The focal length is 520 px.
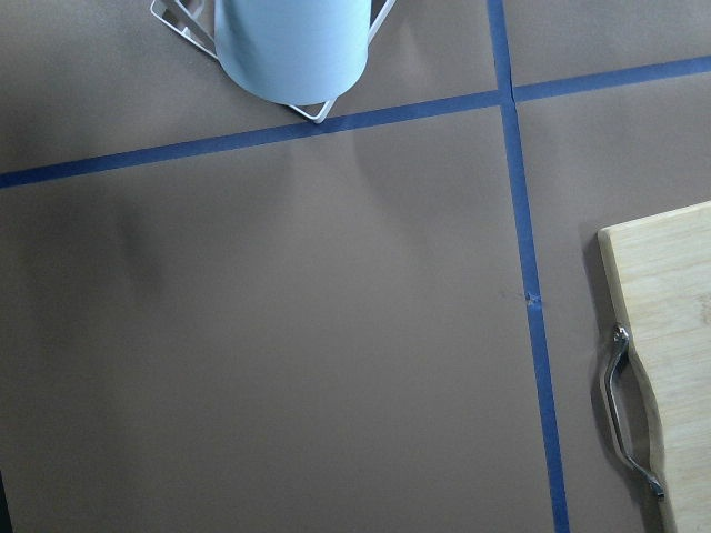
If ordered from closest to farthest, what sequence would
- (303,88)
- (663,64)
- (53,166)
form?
(303,88) < (663,64) < (53,166)

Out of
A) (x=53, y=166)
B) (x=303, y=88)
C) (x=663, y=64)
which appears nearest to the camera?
(x=303, y=88)

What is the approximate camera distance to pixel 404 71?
0.331 metres

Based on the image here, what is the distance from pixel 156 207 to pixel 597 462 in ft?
1.098

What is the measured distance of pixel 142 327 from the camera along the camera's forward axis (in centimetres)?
34.8

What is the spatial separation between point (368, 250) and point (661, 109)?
204 mm

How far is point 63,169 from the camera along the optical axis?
0.346 m

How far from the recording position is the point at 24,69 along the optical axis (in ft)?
1.133

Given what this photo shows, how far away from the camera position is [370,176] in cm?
33.5

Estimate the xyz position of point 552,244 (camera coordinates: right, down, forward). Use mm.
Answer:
(126, -16, 331)

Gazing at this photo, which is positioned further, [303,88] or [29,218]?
[29,218]

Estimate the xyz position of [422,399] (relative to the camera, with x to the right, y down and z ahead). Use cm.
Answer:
(4.4, 8.5, 34.0)

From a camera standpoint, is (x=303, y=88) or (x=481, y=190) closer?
(x=303, y=88)

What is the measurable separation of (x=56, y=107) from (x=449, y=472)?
1.174ft

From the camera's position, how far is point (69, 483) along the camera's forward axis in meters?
0.354

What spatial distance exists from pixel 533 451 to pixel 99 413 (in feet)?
0.958

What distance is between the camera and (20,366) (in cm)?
35.3

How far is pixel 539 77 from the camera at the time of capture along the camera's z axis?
0.327 metres

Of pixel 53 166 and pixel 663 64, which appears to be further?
pixel 53 166

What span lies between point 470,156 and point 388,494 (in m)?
0.229

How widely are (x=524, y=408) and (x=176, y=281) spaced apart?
0.245m

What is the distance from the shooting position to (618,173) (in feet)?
1.069

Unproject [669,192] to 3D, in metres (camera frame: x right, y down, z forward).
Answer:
(0.197, -0.048, 0.324)
